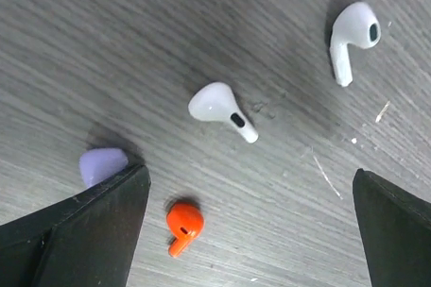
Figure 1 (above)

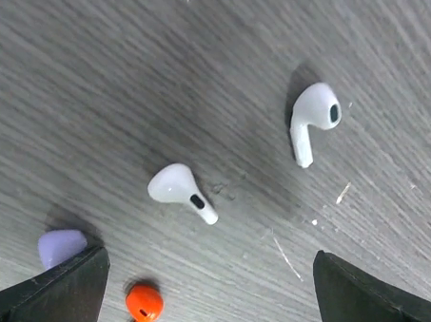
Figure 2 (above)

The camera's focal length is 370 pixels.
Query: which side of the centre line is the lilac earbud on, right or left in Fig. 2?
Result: left
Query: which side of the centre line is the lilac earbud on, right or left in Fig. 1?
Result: left
